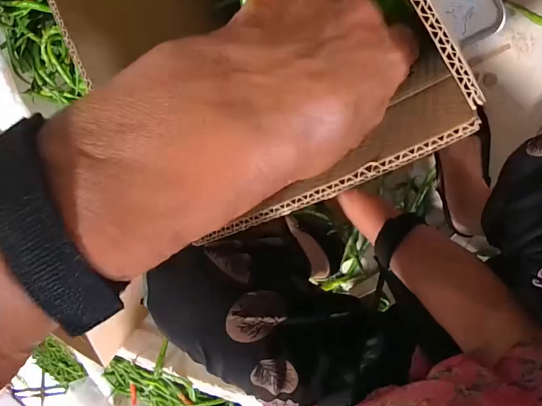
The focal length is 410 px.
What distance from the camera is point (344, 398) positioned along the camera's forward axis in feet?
1.250

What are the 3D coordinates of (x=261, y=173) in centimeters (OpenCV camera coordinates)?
(-0.3, -0.9, 11.9)

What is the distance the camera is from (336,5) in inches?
5.65

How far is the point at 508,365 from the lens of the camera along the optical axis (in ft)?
0.773

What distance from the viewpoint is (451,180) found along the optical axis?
0.527 meters

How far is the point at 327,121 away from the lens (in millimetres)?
127

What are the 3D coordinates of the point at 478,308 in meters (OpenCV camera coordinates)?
(0.166, 0.097, 0.299)

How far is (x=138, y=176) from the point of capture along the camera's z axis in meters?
0.103

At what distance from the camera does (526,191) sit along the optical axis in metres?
0.316

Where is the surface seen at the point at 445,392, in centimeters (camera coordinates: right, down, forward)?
(11.0, 13.9, 24.0)

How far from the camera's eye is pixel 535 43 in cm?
44.4

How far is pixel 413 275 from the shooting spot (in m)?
0.364
